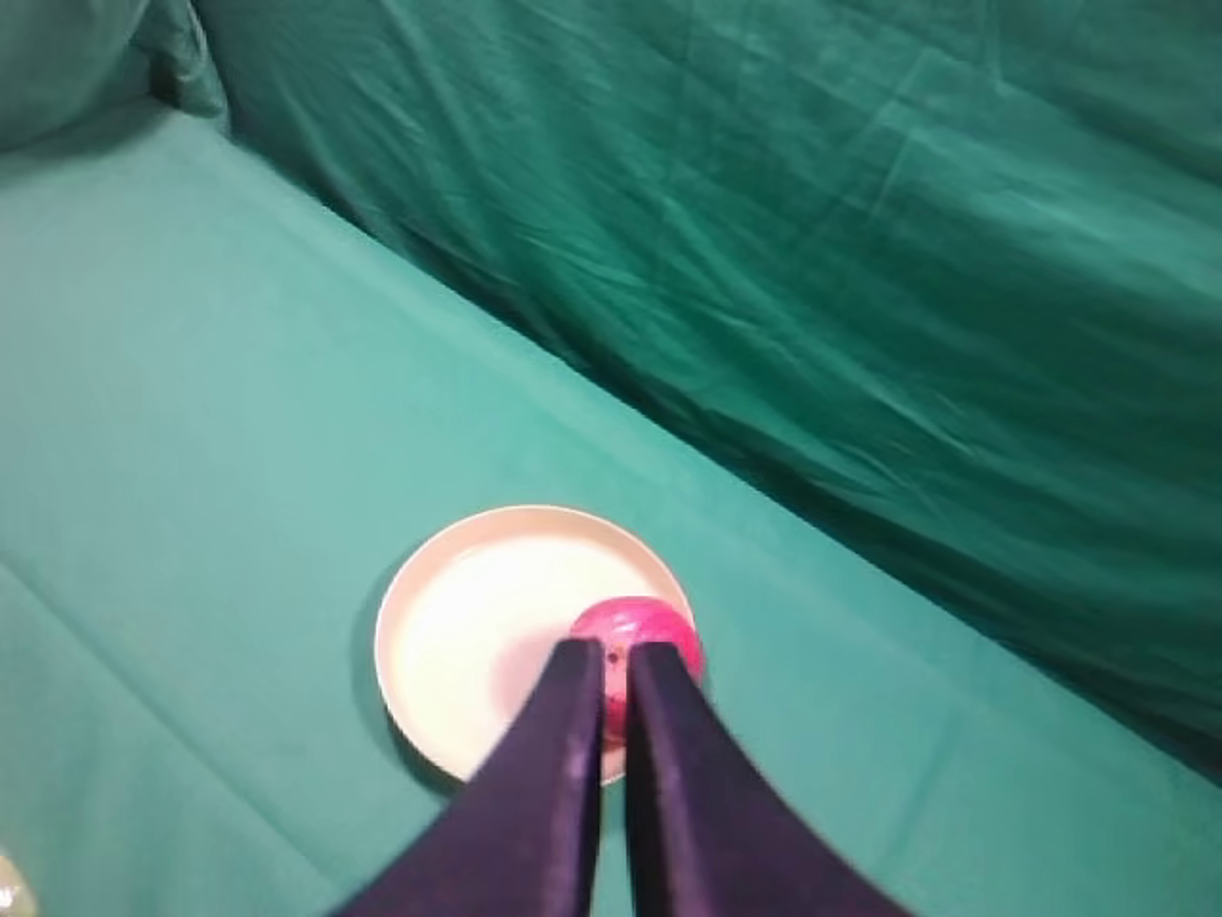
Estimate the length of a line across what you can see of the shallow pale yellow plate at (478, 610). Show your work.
True span ~ 17.9 cm
Edges: (386, 703), (627, 531)
Span in the image = sqrt((627 - 386)**2 + (703 - 531)**2) = 296 px
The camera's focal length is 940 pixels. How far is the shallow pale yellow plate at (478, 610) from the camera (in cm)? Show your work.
Distance from the camera = focal length * true span / span in the image = 940 * 17.9 / 296 = 56.8 cm
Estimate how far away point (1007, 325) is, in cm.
50.8
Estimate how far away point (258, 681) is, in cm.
52.5
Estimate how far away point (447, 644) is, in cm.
54.9
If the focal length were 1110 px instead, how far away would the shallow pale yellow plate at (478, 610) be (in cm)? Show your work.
Distance from the camera = focal length * true span / span in the image = 1110 * 17.9 / 296 = 67.1 cm
